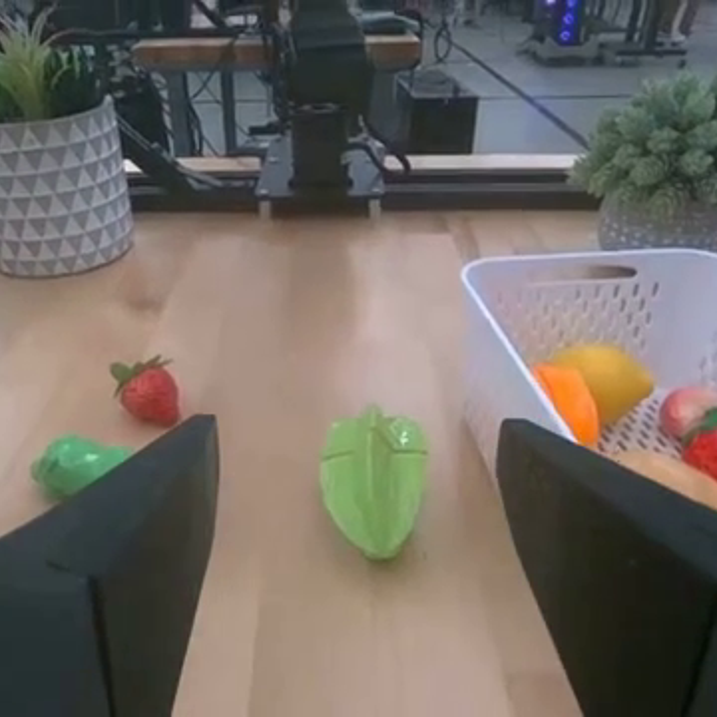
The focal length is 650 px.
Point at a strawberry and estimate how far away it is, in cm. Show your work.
Pixel: (146, 391)
Opposite edges: (141, 363), (150, 420)
Size in pixels = sqrt((150 - 141)^2 + (420 - 363)^2) = 58 px
Real size: about 3.3 cm
Distance = focal length * real size / size in pixels = 650 * 3.3 / 58 = 37.0 cm
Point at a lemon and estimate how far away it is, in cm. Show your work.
Pixel: (614, 375)
Opposite edges: (581, 345), (632, 406)
Size in pixels = sqrt((632 - 581)^2 + (406 - 345)^2) = 80 px
Real size: about 4.0 cm
Distance = focal length * real size / size in pixels = 650 * 4.0 / 80 = 32.5 cm
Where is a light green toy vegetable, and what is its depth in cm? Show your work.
Pixel: (375, 445)
Opposite edges: (322, 470), (421, 494)
Size in pixels = sqrt((421 - 322)^2 + (494 - 470)^2) = 102 px
Real size: about 4.5 cm
Distance = focal length * real size / size in pixels = 650 * 4.5 / 102 = 28.7 cm
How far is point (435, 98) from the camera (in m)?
2.315
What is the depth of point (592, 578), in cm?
8.1
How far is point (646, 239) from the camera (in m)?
0.485
